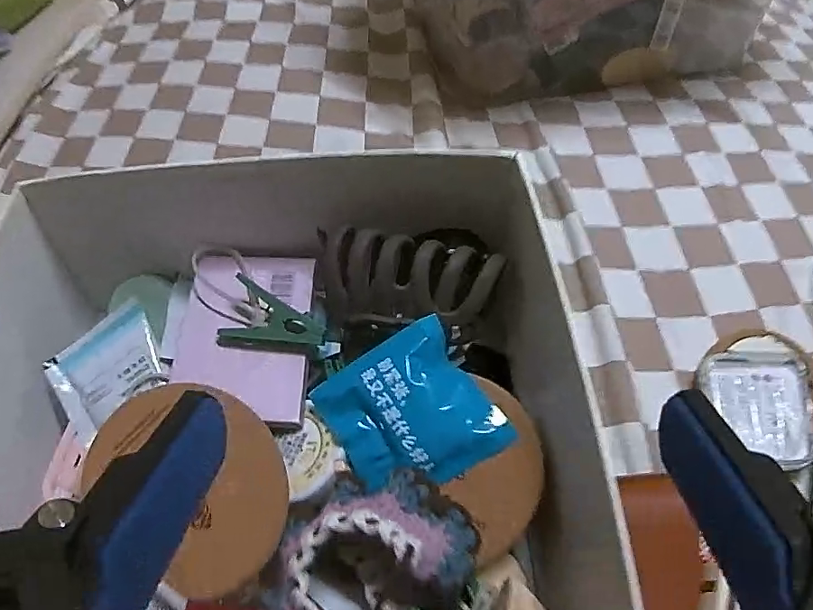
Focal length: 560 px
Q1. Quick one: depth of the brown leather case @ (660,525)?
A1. 227mm from the camera.

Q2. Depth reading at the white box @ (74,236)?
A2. I'd say 259mm.

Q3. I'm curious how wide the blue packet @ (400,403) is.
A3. 61mm wide.

